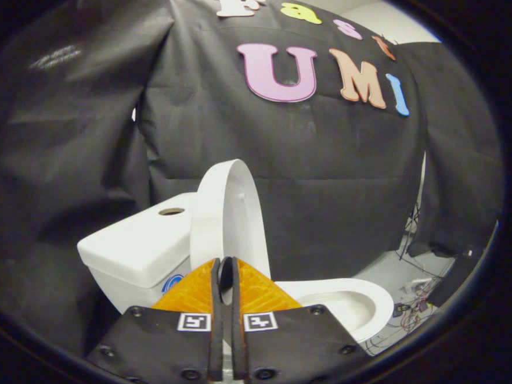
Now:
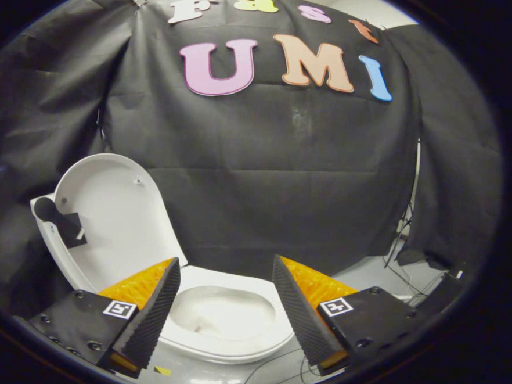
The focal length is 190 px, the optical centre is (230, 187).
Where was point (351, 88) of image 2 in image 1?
[384, 105]
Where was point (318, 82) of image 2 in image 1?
[364, 99]
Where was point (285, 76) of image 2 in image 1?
[342, 91]
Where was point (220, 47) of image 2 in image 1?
[281, 52]
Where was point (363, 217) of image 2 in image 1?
[390, 217]
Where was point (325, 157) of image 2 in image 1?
[369, 167]
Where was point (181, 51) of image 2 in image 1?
[239, 48]
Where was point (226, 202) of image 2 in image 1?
[288, 211]
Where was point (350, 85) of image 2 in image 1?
[384, 101]
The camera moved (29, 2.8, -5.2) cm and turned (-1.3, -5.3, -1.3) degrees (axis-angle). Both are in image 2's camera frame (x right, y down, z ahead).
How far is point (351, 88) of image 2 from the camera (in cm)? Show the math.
In image 1: (384, 105)
Lens distortion: too large to triangulate
Depth ~ 55.9 cm
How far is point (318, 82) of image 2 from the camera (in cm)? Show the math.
In image 1: (364, 99)
Lens distortion: too large to triangulate
Depth ~ 56.0 cm
